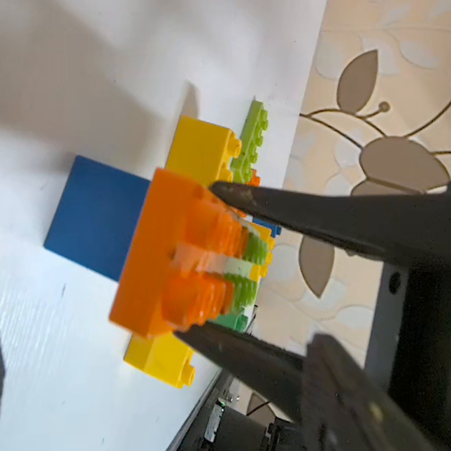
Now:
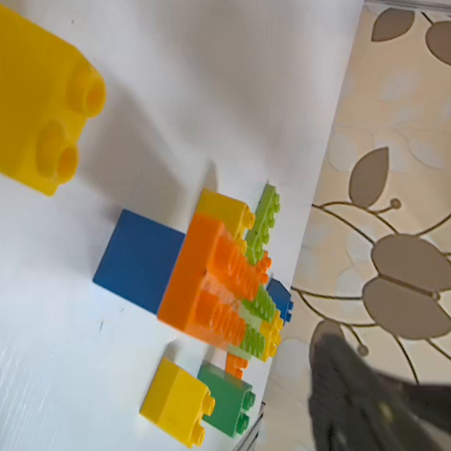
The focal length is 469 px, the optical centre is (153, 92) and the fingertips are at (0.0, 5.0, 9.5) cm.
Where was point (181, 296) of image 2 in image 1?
[146, 266]
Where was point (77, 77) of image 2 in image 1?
out of view
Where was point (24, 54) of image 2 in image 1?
out of view
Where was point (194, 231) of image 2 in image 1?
[158, 187]
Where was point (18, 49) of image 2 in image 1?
out of view
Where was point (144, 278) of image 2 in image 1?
[103, 241]
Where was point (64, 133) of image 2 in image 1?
out of view
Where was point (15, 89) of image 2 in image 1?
out of view
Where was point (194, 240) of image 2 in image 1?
[158, 201]
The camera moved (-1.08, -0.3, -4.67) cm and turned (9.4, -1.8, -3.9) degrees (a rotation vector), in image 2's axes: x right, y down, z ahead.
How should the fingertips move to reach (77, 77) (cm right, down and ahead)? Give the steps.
In image 1: out of view, so can't triangulate
Estimated depth: about 11.1 cm
Right of the camera = (x - centre x) * depth / focal length = (77 - 153) * 11.1 / 469 = -1.8 cm
Down from the camera = (y - centre y) * depth / focal length = (77 - 92) * 11.1 / 469 = -0.4 cm
From the fingertips = (right, down, depth) - fingertips = (-1.8, -0.4, 11.1) - (0.0, 5.0, 9.5) = (-1.8, -5.4, 1.6) cm
Would closing now pinch that exact spot? no
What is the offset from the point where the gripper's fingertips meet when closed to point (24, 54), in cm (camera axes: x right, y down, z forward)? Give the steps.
In image 1: out of view, so can't triangulate
Estimated depth: about 10.6 cm
Right of the camera = (x - centre x) * depth / focal length = (24 - 153) * 10.6 / 469 = -2.9 cm
Down from the camera = (y - centre y) * depth / focal length = (54 - 92) * 10.6 / 469 = -0.9 cm
From the fingertips = (right, down, depth) - fingertips = (-2.9, -0.9, 10.6) - (0.0, 5.0, 9.5) = (-2.9, -5.9, 1.1) cm
Would closing now pinch that exact spot? no
